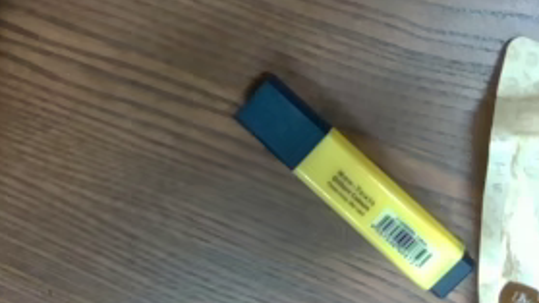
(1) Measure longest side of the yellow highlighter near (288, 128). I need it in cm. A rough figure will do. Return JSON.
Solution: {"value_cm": 11}
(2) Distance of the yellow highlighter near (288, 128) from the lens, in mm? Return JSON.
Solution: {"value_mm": 251}
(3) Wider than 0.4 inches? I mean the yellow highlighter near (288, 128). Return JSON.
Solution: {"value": true}
